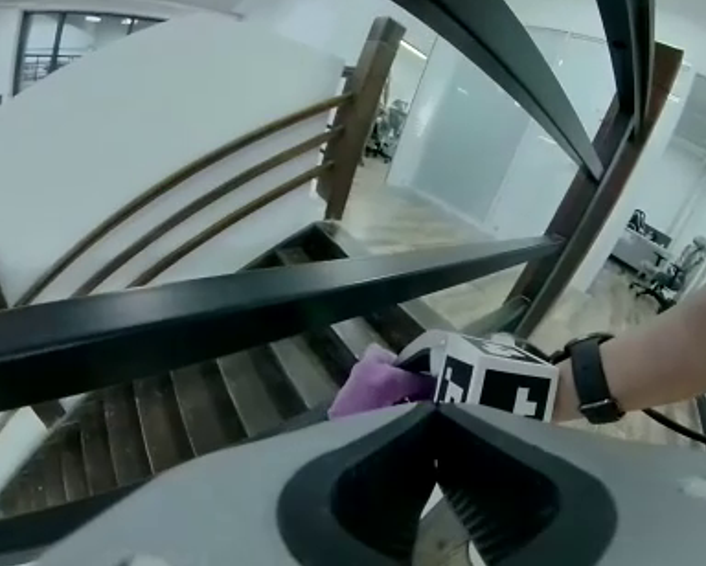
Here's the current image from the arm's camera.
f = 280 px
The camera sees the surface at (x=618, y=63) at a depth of 21 cm.
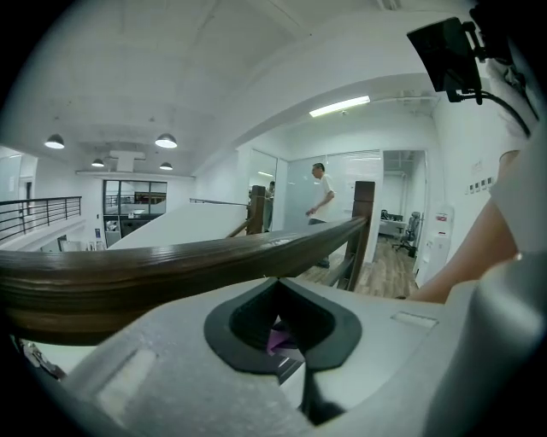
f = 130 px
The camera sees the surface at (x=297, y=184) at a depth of 353 cm.
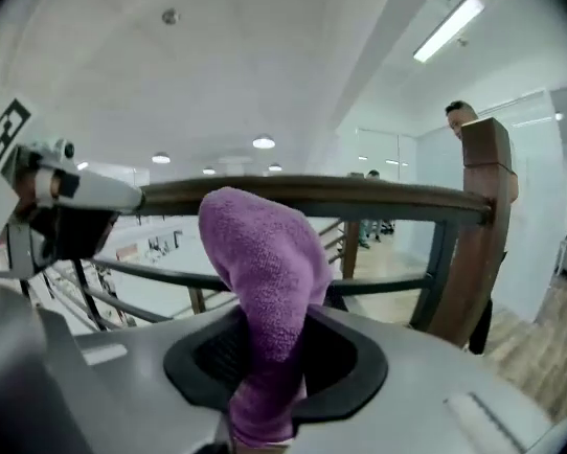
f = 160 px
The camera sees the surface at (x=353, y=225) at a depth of 162 cm.
